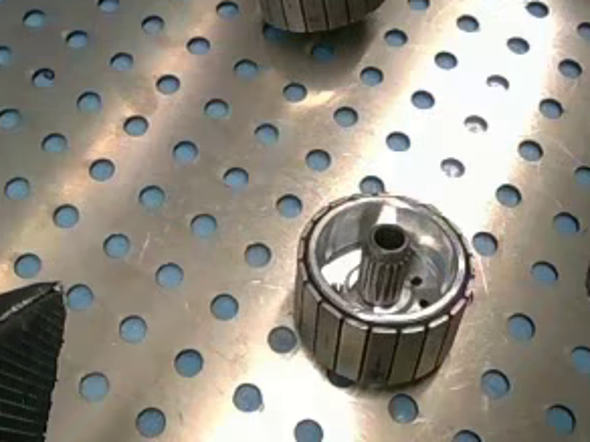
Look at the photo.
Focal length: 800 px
How far is the point at [239, 243] to the point at [255, 47]?
a. 1.2 inches
b. 0.6 inches
c. 0.3 inches
d. 2.3 inches
d.
Camera-to-point at [447, 178] range?
a. 5.3 inches
b. 8.0 inches
c. 3.6 inches
d. 2.4 inches
b.
Where along the depth axis is the point at [419, 162], counting from the camera?
a. 2.5 inches
b. 1.4 inches
c. 8.1 inches
d. 4.5 inches
c.
Estimate depth: the point at [265, 229].
a. 12.1 inches
b. 19.0 inches
c. 7.7 inches
c.
What distance is there between the point at [265, 229] and the point at [265, 73]?
a. 0.7 inches
b. 1.8 inches
c. 1.1 inches
d. 3.0 inches
b.
distance from camera to the point at [59, 158]?
a. 17.1 inches
b. 7.9 inches
b.
the depth at the point at [265, 73]?
a. 8.5 inches
b. 16.7 inches
a.
how far away is the point at [255, 47] from the camera in this shot
a. 5.0 inches
b. 8.6 inches
b.
